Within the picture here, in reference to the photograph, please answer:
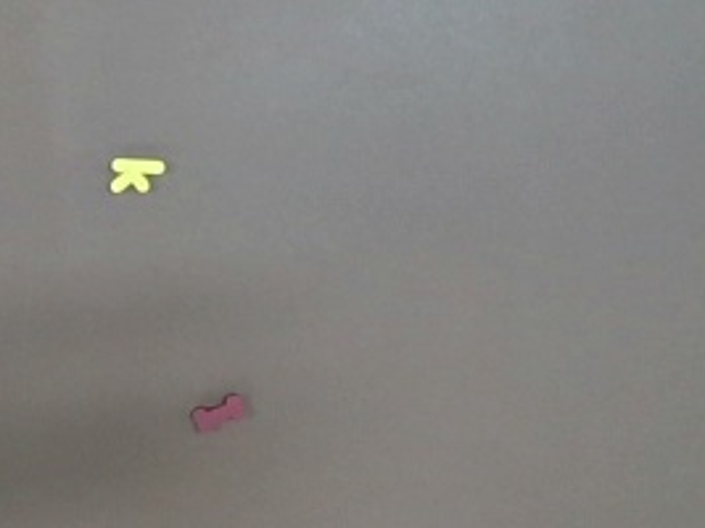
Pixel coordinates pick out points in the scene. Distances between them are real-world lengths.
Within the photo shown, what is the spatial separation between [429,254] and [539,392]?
0.116 meters

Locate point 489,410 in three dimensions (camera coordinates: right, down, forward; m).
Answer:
(0.087, 0.095, 0.689)

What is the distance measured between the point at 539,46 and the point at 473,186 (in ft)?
0.318

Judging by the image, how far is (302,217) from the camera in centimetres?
66.0

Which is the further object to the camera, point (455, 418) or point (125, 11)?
point (455, 418)

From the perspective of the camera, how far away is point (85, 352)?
65.7 centimetres

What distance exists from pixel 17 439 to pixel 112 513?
3.16 inches

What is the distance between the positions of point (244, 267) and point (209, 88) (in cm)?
11.7

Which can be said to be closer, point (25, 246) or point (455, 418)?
point (25, 246)

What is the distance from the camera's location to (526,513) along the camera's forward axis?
701mm

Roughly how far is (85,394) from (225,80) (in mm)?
225

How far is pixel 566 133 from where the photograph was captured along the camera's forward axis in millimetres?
670

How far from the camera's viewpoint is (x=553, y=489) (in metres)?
0.701

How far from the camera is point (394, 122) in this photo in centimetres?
65.8

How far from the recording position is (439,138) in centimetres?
66.2

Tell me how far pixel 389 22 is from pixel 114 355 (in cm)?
27.8

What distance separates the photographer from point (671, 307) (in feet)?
2.271

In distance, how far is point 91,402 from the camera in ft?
2.171

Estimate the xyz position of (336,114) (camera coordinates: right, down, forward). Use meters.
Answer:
(-0.011, -0.095, 0.653)

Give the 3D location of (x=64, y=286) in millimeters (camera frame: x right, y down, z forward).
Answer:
(-188, 15, 650)
